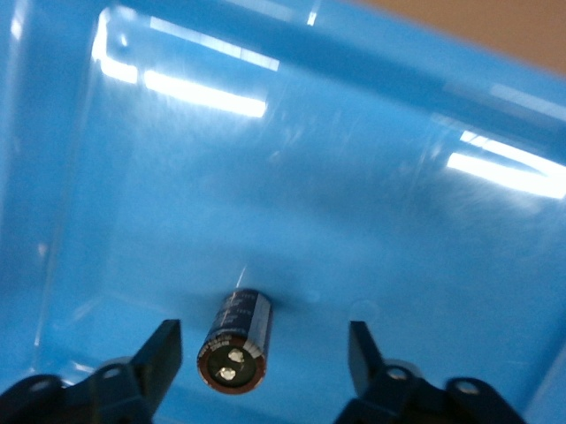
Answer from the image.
the blue tray at <309, 177> distance to camera - 6.8 inches.
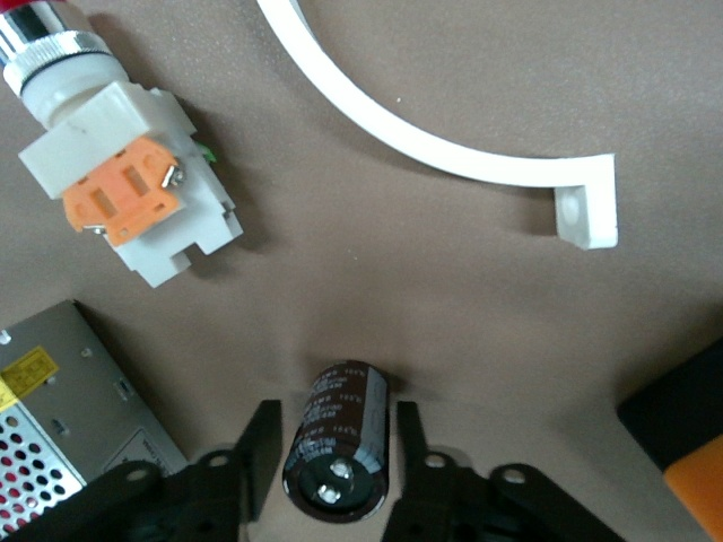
the capacitor at <339, 435> distance to camera - 4.7 inches.
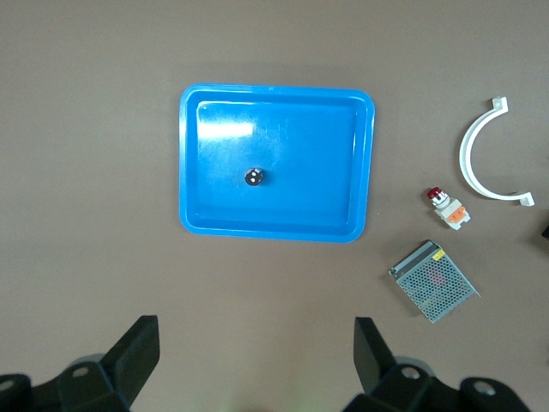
the capacitor at <254, 177> distance to camera - 22.3 inches.
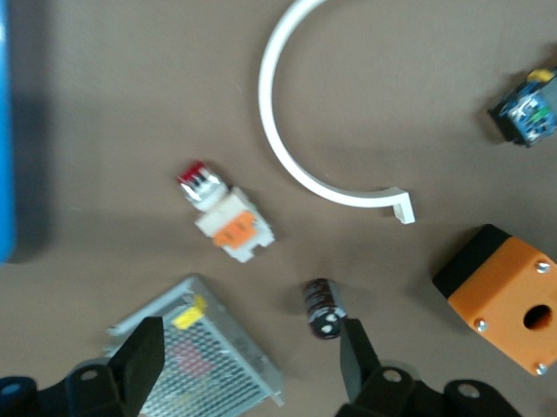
the capacitor at <323, 309> distance to camera - 11.1 inches.
